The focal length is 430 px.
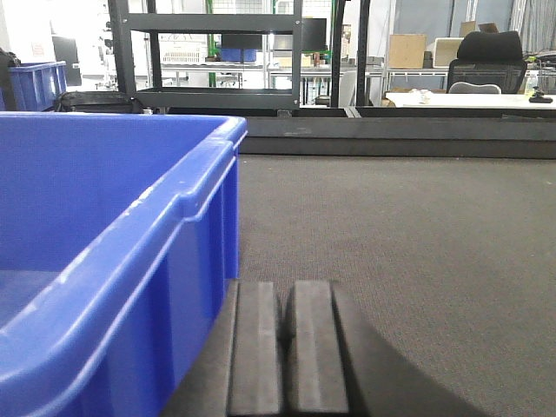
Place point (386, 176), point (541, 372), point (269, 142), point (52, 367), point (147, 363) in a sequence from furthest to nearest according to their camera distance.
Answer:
point (269, 142) > point (386, 176) > point (541, 372) > point (147, 363) > point (52, 367)

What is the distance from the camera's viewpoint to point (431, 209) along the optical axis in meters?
0.66

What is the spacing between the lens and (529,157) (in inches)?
37.52

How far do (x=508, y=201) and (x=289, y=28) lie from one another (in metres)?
1.14

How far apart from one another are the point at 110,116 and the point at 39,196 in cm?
11.7

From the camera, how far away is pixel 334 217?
0.64m

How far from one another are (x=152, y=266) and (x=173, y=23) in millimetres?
1597

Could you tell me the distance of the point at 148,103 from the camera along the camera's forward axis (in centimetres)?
167.6

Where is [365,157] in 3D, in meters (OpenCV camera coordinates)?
(0.202, -0.081, 0.956)

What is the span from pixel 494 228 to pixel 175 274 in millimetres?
519

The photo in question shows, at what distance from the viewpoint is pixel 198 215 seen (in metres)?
0.21

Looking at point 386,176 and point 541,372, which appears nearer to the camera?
point 541,372

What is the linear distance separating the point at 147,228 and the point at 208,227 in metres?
0.12

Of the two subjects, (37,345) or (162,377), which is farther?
(162,377)

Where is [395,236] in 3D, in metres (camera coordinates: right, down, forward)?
(0.161, 0.057, 0.570)

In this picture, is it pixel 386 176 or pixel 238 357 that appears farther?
pixel 386 176

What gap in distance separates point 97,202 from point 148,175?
62mm

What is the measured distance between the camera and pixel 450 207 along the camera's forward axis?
67.2 cm

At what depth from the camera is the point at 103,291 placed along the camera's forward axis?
0.13 meters

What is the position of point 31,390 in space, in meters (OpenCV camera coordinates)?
(-0.057, 0.046, 0.101)

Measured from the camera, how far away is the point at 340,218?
2.070 ft

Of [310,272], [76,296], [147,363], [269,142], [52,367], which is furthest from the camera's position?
[269,142]

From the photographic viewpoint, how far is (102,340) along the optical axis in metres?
0.13
